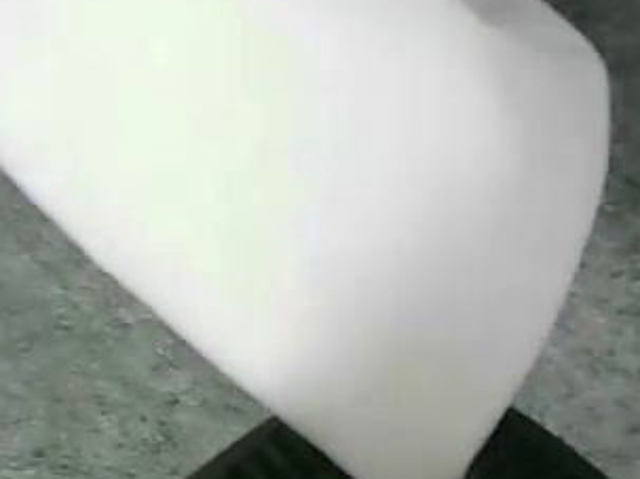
distance camera pixel <83, 387>
Reply in plain English. Answer: Pixel <83, 387> is at a depth of 209 mm.
Estimate depth: pixel <32, 216>. Reply in plain English. Answer: Measured from the camera, pixel <32, 216> is 183 mm away.
I'm trying to tell which is farther from the camera, pixel <89, 283> or pixel <353, 448>. Reply in plain English. Answer: Between pixel <89, 283> and pixel <353, 448>, the more distant from the lens is pixel <89, 283>.
Give me the range from the camera to pixel <83, 359>. Reply in plain English. Answer: In camera coordinates, pixel <83, 359> has a depth of 204 mm.
Depth estimate for pixel <89, 349>, please. Reply in plain English. Answer: Looking through the camera, pixel <89, 349> is about 202 mm away.
